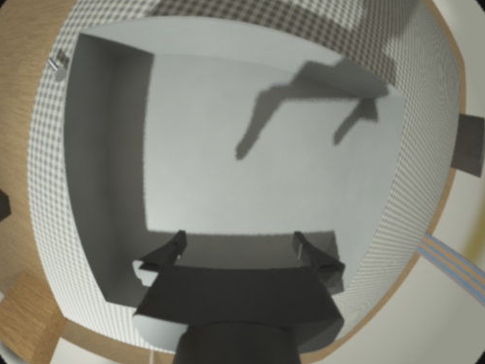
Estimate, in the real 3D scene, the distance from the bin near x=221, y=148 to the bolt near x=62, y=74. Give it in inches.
8.5
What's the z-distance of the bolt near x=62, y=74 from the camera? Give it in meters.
0.111
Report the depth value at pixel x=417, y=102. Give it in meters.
0.218
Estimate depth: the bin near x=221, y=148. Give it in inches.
7.1
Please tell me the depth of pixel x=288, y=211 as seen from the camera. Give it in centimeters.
21.7
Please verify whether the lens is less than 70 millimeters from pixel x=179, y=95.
no
